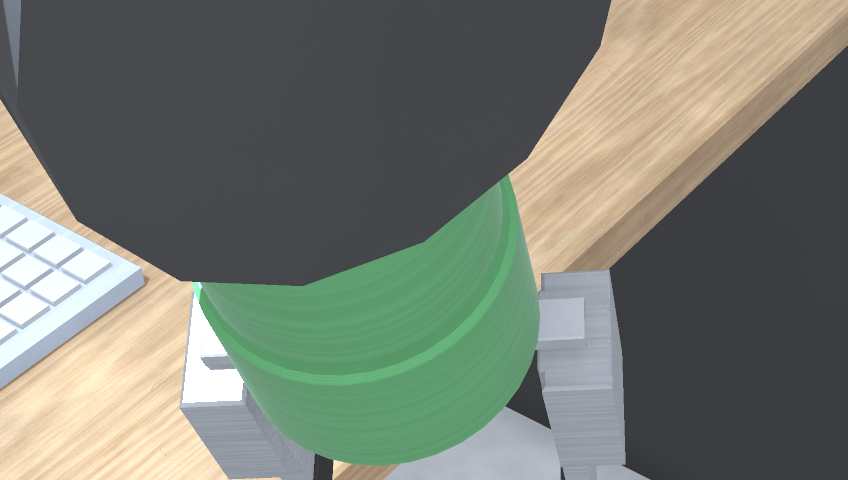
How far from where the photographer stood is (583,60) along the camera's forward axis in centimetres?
28.8

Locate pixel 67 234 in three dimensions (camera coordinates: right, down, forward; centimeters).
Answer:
(-16.7, -0.3, 81.0)

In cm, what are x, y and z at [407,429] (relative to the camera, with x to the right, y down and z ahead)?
(-0.4, 4.5, 40.7)

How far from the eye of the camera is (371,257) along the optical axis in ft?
0.948

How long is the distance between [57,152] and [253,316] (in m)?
0.127

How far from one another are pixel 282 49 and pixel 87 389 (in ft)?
1.687

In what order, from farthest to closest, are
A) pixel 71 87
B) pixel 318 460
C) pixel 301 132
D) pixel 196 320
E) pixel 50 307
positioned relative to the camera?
pixel 50 307
pixel 318 460
pixel 196 320
pixel 301 132
pixel 71 87

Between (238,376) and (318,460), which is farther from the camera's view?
(318,460)

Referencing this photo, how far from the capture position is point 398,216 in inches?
11.29

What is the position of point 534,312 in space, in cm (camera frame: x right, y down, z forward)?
(2.7, 1.8, 42.6)

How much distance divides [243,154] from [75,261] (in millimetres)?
542

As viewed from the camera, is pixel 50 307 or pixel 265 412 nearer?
pixel 265 412

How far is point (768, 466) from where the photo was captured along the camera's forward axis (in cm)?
151.2

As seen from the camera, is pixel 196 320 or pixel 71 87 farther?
pixel 196 320

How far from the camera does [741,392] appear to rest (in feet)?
4.872

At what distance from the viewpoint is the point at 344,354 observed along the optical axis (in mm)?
377

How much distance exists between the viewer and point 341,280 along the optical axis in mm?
350

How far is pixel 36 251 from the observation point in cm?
79.6

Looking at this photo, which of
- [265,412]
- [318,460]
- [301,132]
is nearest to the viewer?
[301,132]

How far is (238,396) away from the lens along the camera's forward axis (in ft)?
1.470

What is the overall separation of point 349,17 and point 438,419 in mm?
167

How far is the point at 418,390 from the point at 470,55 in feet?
0.439
